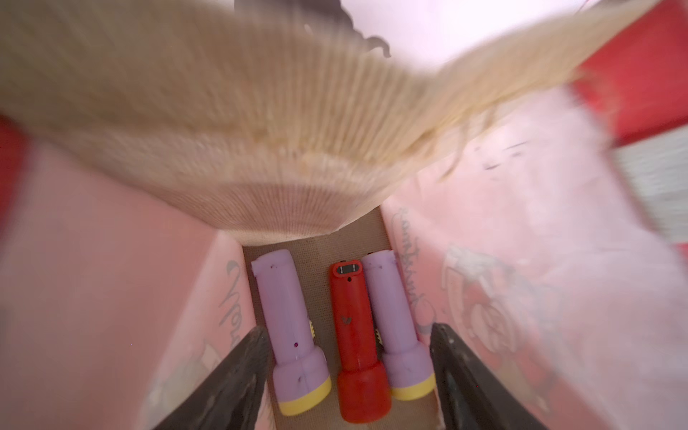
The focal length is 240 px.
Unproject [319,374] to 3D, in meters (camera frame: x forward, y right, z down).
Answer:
(0.199, -0.023, 0.130)

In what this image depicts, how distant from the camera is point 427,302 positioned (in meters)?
0.236

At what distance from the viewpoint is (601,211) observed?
0.111m

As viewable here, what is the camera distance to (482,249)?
177 mm

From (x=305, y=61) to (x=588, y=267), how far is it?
0.528ft

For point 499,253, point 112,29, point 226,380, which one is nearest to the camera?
point 112,29

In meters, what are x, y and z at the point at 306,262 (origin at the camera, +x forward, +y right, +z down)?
(0.244, -0.041, 0.052)

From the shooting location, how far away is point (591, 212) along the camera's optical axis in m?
0.114

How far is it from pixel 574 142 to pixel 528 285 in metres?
0.086

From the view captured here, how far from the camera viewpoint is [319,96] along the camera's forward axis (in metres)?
0.052

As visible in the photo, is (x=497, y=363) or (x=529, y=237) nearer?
(x=529, y=237)

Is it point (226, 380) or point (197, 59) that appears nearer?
point (197, 59)

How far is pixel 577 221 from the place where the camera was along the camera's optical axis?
121 millimetres

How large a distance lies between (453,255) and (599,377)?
0.099 meters

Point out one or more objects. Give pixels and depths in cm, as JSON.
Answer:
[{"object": "red flashlight", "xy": [354, 327], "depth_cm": 21.5}]

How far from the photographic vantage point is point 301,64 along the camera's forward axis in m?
0.046

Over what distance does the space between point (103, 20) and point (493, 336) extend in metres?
0.234

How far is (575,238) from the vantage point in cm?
12.4
